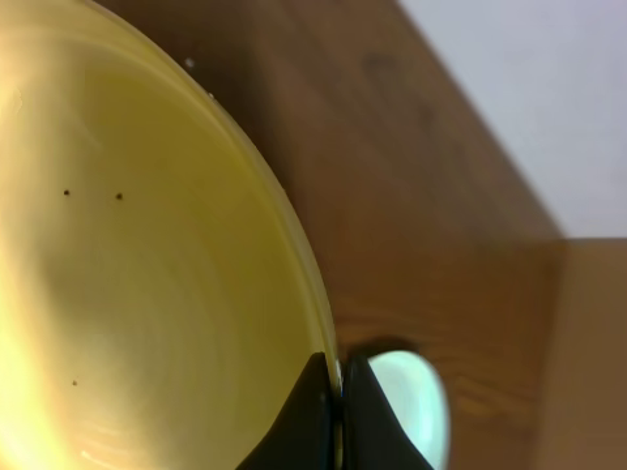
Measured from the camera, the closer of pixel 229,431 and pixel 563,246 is pixel 229,431.
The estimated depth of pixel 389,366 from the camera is 15.3 inches.
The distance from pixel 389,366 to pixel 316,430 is 13.6 inches.
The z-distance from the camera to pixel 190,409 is 4.5 inches.
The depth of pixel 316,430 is 2.5 inches.
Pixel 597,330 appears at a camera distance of 24.2 inches.
